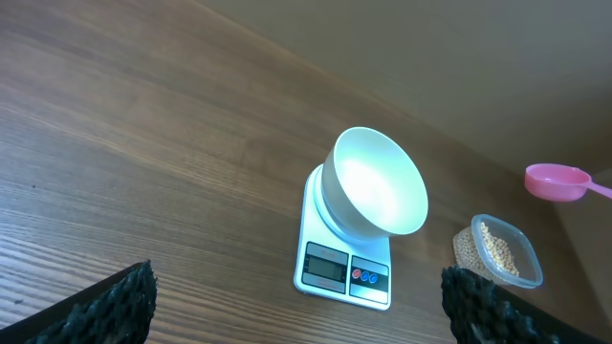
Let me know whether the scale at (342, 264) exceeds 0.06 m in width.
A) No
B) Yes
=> B
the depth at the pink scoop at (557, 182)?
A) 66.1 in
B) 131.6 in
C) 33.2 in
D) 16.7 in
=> D
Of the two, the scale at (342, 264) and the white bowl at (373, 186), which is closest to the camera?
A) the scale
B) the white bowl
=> A
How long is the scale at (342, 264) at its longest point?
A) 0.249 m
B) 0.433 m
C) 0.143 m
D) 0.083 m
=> A
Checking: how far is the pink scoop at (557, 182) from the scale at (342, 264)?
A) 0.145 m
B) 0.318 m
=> B
